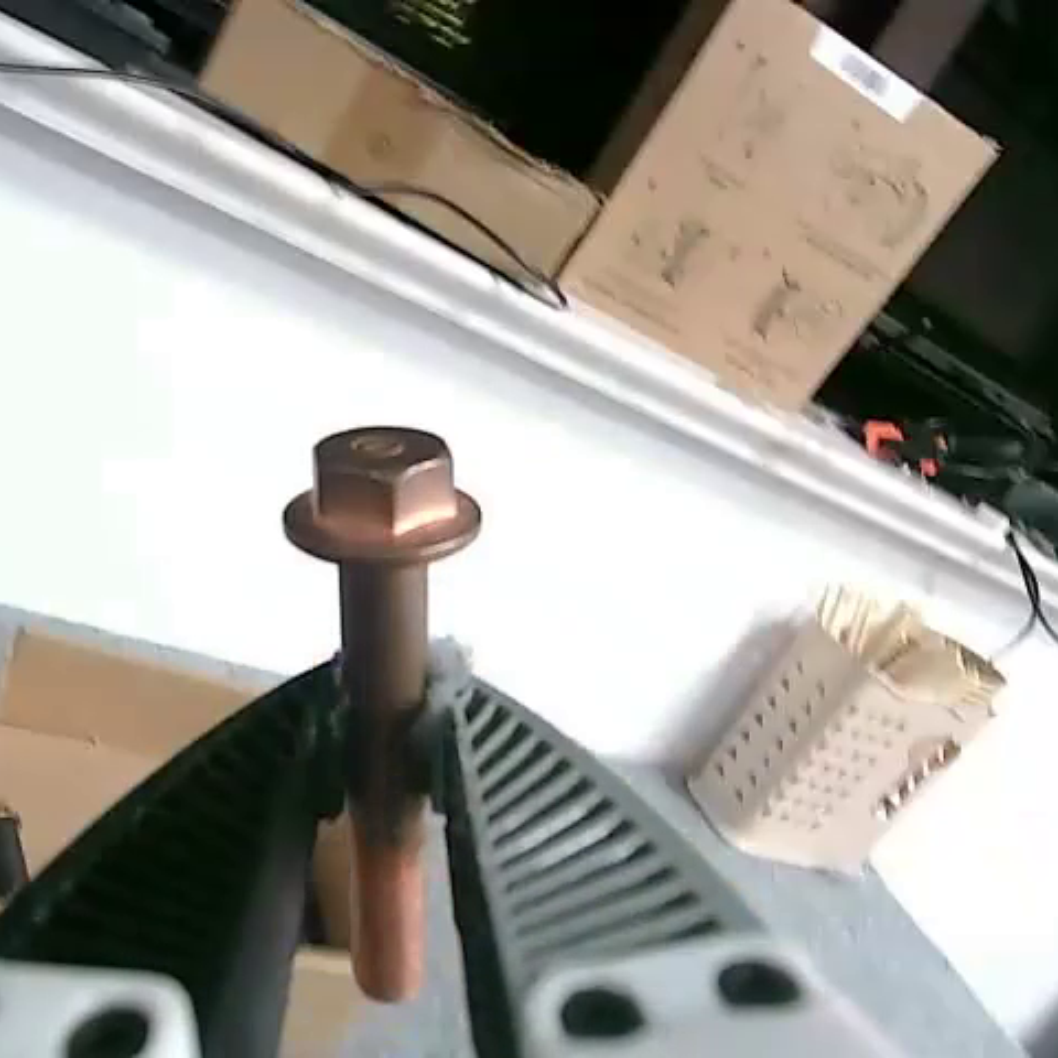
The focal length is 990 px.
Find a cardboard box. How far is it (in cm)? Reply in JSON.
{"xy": [794, 177], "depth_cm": 49.6}
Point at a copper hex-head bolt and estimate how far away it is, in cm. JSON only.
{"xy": [382, 512], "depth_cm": 10.7}
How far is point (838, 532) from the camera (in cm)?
68.0
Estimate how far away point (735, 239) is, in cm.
50.5
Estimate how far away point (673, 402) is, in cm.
56.7
